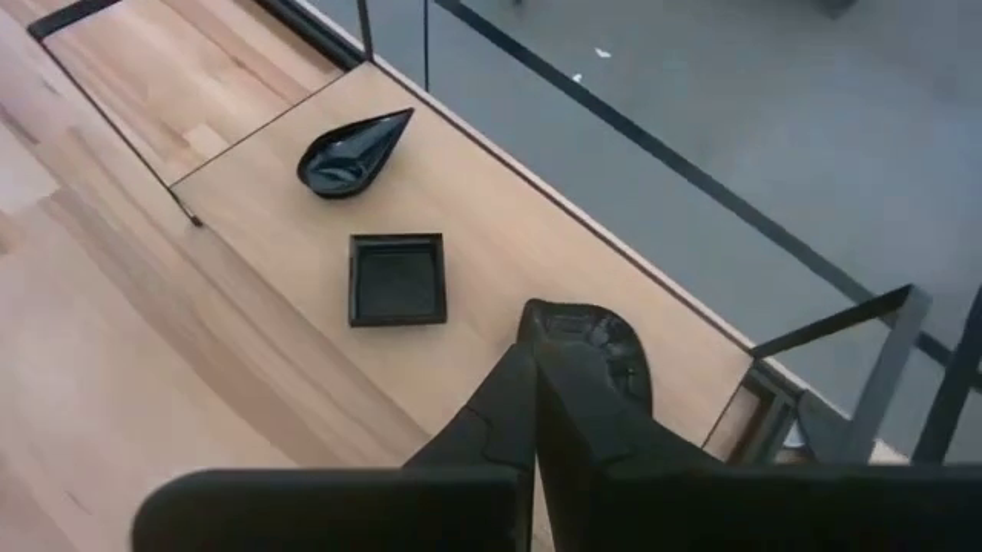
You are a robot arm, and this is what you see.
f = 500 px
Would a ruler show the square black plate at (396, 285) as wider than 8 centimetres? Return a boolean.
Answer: False
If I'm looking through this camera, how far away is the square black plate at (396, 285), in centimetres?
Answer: About 33.4 centimetres.
